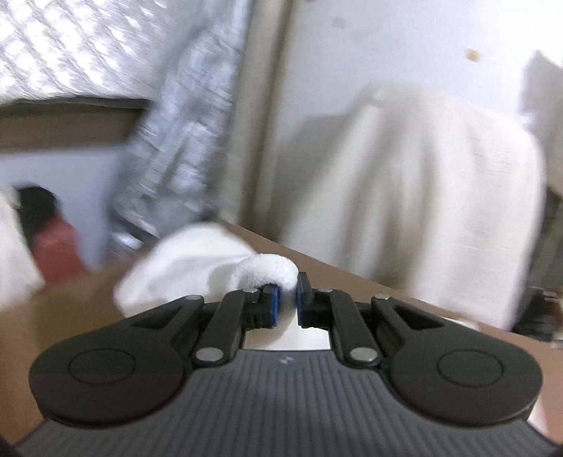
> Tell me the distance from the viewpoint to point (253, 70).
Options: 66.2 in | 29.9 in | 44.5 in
29.9 in
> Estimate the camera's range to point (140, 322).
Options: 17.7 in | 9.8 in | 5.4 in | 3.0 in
3.0 in
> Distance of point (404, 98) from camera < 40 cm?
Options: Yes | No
No
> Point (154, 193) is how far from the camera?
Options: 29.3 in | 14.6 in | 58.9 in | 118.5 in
29.3 in
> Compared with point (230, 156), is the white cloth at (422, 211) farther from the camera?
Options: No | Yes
No
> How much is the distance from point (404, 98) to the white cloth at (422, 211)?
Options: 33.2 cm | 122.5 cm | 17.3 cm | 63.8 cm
33.2 cm
